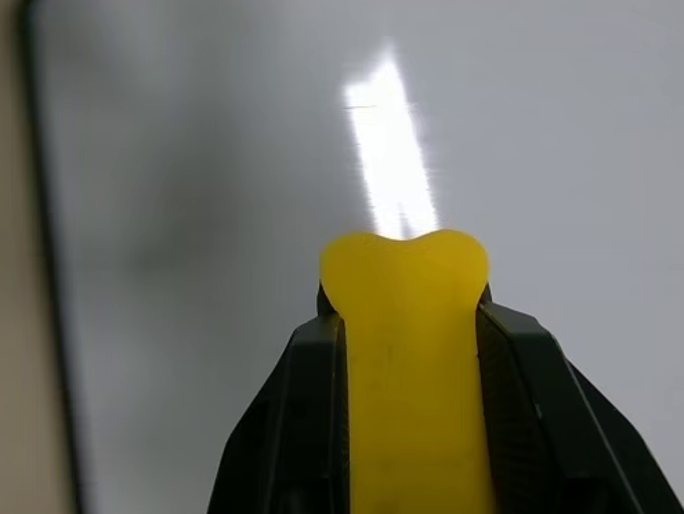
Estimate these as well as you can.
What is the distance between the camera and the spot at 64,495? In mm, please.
136

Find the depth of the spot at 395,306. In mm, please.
93

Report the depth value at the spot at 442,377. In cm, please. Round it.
9

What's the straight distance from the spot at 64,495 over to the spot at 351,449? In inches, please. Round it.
4

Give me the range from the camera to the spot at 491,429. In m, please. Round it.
0.08

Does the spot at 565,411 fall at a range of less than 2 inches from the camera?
No

